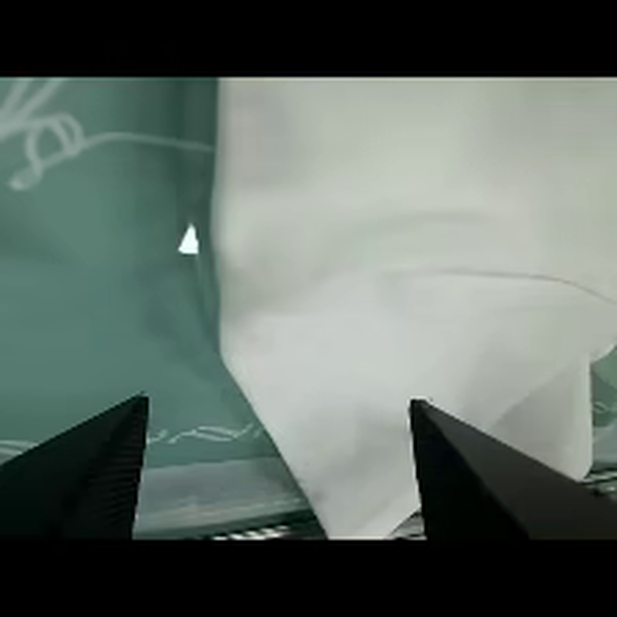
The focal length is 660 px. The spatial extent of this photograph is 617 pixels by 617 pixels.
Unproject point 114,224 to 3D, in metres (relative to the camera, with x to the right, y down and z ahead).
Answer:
(-0.046, -0.025, 0.176)

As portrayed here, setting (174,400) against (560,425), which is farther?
(560,425)

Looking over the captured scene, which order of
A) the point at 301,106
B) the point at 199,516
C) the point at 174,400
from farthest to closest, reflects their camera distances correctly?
the point at 199,516
the point at 174,400
the point at 301,106

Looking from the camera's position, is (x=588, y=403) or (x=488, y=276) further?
(x=588, y=403)

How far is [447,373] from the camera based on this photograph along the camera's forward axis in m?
0.29

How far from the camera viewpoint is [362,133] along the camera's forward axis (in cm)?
18.6

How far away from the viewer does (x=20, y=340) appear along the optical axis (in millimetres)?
191

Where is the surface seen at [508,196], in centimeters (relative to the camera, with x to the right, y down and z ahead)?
(7.5, -4.2, 22.6)

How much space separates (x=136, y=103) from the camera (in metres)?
0.15

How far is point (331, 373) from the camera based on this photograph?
25.5 centimetres

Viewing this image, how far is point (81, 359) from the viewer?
0.20 metres

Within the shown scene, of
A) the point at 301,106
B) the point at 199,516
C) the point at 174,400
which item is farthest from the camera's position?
the point at 199,516

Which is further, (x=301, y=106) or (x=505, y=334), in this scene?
(x=505, y=334)

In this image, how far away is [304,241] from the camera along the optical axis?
20.4 centimetres

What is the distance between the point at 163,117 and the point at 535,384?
9.37 inches

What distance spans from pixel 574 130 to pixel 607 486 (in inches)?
13.93

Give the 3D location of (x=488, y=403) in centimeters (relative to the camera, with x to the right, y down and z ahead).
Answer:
(9.7, 4.1, 31.8)

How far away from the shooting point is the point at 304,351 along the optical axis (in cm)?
24.0

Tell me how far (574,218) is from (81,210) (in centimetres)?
17.9

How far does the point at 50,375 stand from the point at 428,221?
5.14 inches

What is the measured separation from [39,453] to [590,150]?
8.14 inches

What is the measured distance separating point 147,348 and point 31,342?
1.40 inches

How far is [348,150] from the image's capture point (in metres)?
0.19
